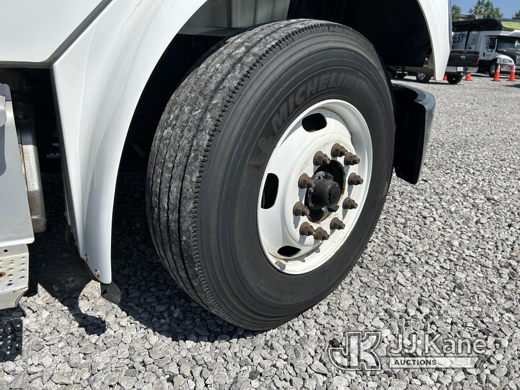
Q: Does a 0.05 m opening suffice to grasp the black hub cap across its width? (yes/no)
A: no
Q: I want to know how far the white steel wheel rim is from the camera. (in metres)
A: approx. 1.99 m
